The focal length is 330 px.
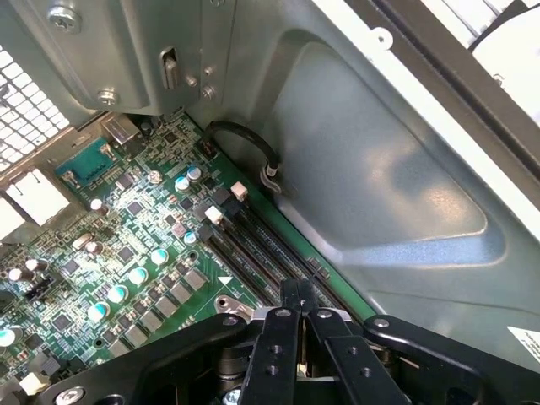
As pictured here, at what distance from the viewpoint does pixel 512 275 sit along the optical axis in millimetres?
95

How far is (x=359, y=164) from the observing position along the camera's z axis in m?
0.122

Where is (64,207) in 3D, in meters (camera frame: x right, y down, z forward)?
(-0.098, 0.001, 0.158)

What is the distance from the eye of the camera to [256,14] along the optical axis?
0.317 feet

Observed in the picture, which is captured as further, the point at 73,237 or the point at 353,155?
the point at 73,237

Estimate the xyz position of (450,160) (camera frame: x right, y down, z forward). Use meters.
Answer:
(0.046, -0.011, 0.083)

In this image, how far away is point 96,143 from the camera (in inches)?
7.17

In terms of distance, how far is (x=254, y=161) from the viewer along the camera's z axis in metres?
0.189

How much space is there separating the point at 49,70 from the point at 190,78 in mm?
53

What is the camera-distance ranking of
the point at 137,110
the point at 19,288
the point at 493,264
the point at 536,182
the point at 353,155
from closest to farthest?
the point at 536,182 < the point at 493,264 < the point at 353,155 < the point at 137,110 < the point at 19,288

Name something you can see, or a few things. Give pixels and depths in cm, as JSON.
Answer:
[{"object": "green motherboard", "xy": [127, 252], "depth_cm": 18.5}, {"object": "computer case", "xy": [380, 169], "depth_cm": 11.5}]

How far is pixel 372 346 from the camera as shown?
0.101 metres

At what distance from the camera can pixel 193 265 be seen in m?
0.192

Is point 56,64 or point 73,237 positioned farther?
point 73,237

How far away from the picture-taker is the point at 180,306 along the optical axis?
0.612 ft

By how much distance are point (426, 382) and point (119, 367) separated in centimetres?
8.2

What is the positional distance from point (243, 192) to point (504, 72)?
0.244 metres

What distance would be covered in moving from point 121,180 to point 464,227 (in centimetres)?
17.3
